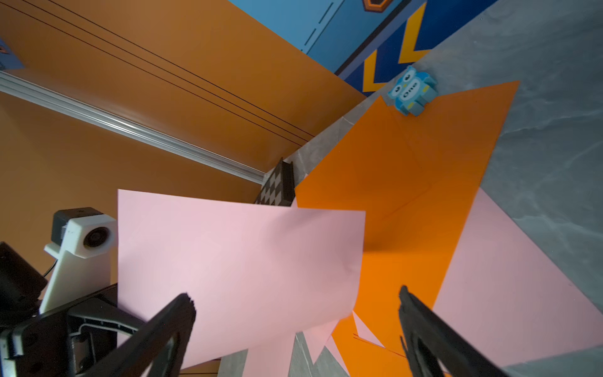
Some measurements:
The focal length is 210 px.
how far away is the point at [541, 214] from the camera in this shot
17.0 cm
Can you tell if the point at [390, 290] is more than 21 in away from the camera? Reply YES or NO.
NO
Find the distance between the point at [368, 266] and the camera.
30.3 cm
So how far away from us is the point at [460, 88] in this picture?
26.2 cm
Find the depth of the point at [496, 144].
21.2 cm
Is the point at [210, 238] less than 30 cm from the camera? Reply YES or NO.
YES
